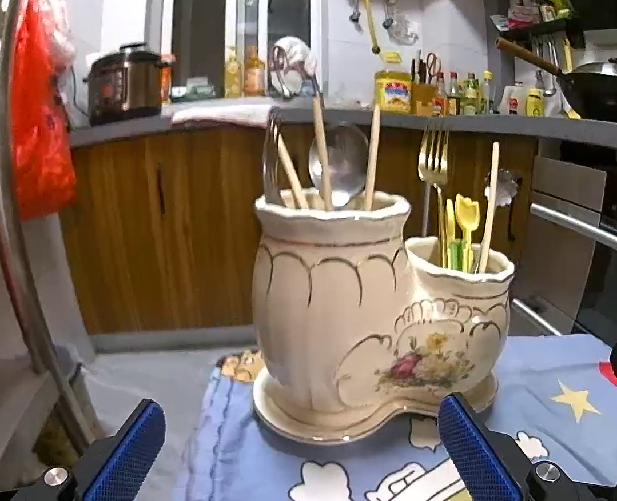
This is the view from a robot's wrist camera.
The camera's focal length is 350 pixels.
[request] Please give distance of the spot at pixel (464, 53) from the spot at pixel (393, 243).
[1] 84.8 centimetres
[2] 284.1 centimetres
[3] 155.3 centimetres
[reply] [3] 155.3 centimetres
[request] the depth at the spot at pixel (464, 53)?
[1] 127.7 centimetres
[2] 76.3 centimetres
[3] 45.6 centimetres
[4] 213.6 centimetres
[reply] [1] 127.7 centimetres
[request] what depth is the spot at pixel (393, 243) at
[1] 10.5 centimetres
[2] 6.4 centimetres
[3] 3.9 centimetres
[4] 17.4 centimetres
[reply] [4] 17.4 centimetres
[request] Is the spot at pixel (460, 489) at less than 30 centimetres from the camera?
[1] No
[2] Yes
[reply] [2] Yes
[request] I'd like the distance from the camera to the spot at pixel (86, 365).
[1] 101.0 centimetres
[2] 147.7 centimetres
[3] 69.1 centimetres
[reply] [1] 101.0 centimetres
[request] please estimate depth for the spot at pixel (263, 124)
[1] 60.8 centimetres
[2] 147.6 centimetres
[3] 39.0 centimetres
[4] 94.7 centimetres
[reply] [4] 94.7 centimetres
[request] Report the depth value at the spot at pixel (89, 159).
[1] 53.7 centimetres
[2] 151.7 centimetres
[3] 32.0 centimetres
[4] 90.3 centimetres
[reply] [4] 90.3 centimetres
[request] I'd like the distance from the camera to the spot at pixel (485, 370).
[1] 12.6 centimetres
[2] 19.9 centimetres
[reply] [2] 19.9 centimetres
